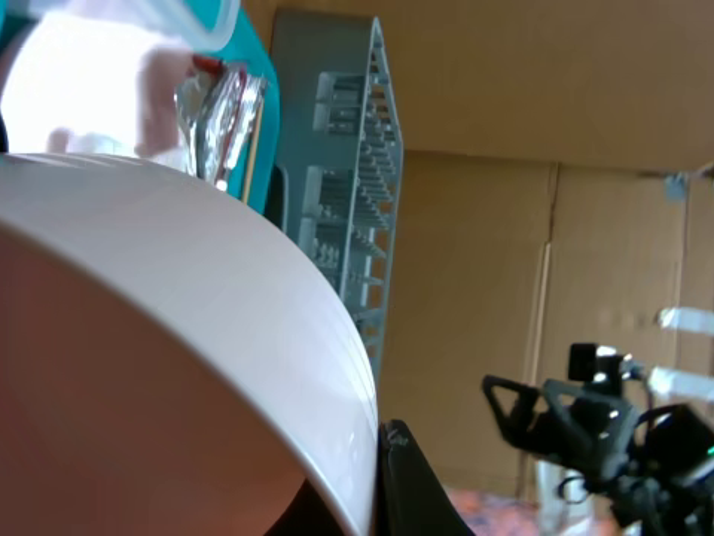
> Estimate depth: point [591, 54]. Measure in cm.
71.5 centimetres
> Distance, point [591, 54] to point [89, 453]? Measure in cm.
81.6 centimetres
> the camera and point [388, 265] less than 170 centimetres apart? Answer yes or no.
yes
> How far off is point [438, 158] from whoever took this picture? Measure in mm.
1204 millimetres
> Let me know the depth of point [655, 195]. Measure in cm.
115.6 centimetres
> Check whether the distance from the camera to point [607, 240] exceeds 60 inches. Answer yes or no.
no
